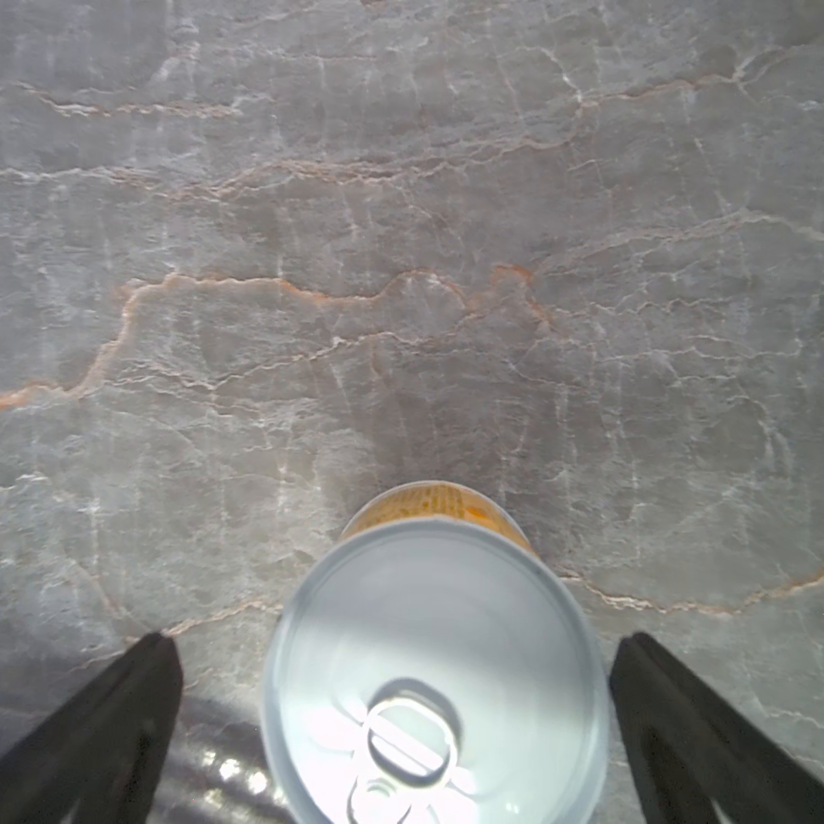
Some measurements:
Measured left/right from the fingertips, the yellow-label can located at (x=435, y=670) sits 0.9 centimetres right.
On the wrist cam picture, the yellow-label can located at (x=435, y=670) is away from where the fingers aim, vertically, by 0.5 centimetres down.
